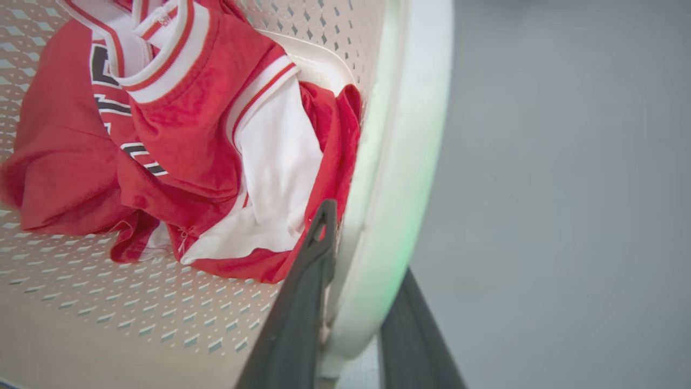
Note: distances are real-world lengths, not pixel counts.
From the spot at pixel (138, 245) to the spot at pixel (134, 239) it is 6 millimeters.
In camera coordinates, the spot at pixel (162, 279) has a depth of 188 millimeters.
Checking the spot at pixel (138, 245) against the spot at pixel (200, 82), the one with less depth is the spot at pixel (200, 82).
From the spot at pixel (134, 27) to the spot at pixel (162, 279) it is 174 millimeters.
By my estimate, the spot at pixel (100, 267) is 182 millimeters from the camera.
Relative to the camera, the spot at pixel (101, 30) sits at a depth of 167 millimeters.
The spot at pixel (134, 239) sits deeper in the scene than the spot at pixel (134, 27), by 39 millimeters.
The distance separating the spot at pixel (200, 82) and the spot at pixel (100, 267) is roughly 148 millimeters.
